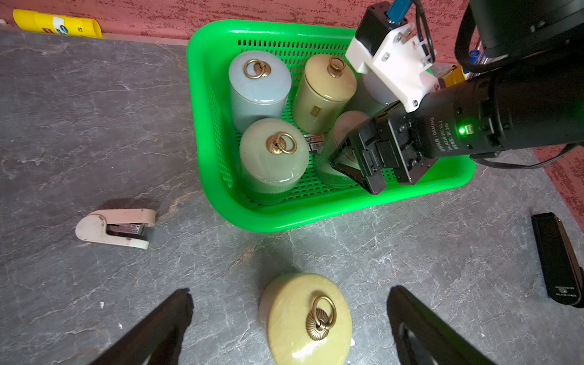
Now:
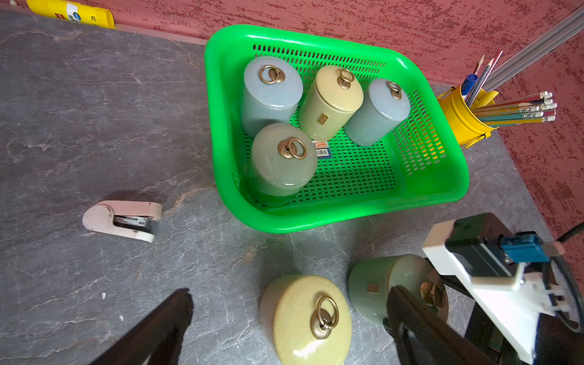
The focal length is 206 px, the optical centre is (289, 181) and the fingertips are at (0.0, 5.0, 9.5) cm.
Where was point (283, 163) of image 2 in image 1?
[272, 159]
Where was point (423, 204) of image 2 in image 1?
[428, 191]
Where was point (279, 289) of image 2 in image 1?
[274, 290]
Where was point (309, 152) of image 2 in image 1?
[300, 146]
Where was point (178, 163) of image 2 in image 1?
[170, 167]
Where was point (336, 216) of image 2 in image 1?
[334, 210]
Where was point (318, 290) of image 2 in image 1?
[313, 289]
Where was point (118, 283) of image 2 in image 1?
[116, 292]
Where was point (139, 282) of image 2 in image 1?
[136, 289]
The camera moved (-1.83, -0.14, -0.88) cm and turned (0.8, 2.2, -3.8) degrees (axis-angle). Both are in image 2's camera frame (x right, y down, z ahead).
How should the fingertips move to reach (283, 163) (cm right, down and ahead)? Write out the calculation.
In image 1: (272, 159)
Lens distortion: small
Corrected for the turn = (272, 159) rotated by (-0.8, -2.2, 3.8) degrees = (265, 160)
Parallax in x = 265 − 283 = -18 px
Pixels from centre = 265 − 289 = -24 px
Depth = (focal length × move right − pixels from centre × move ahead) ÷ parallax = (206 × (-1.83) − (-24) × (-0.88)) ÷ (-18) = (-376.98 − 21.12) ÷ (-18) = -398.1 ÷ (-18) = 22.1 cm
Right of the camera = (x − centre x) × depth ÷ focal length = (283 − 289) × 22.1 ÷ 206 = -0.6 cm
Down from the camera = (y − centre y) × depth ÷ focal length = (163 − 181) × 22.1 ÷ 206 = -1.9 cm
Offset = (right, down, depth) − fingertips = (-0.6, -1.9, 22.1) − (0.0, 5.0, 9.5) = (-0.6, -6.9, 12.6) cm
Between the fingers? no
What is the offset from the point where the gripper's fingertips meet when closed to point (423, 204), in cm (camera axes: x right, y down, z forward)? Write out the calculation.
In image 1: (428, 191)
Lens distortion: small
Corrected for the turn = (428, 191) rotated by (-0.8, -2.2, 3.8) degrees = (416, 202)
Parallax in x = 416 − 423 = -7 px, too small to triangulate
Estimated depth ≈ 26.7 cm
Right of the camera ≈ 17.5 cm
Down from the camera ≈ 2.8 cm
Offset = (right, down, depth) − fingertips = (17.5, 2.8, 26.7) − (0.0, 5.0, 9.5) = (17.5, -2.2, 17.2) cm
Between the fingers? no
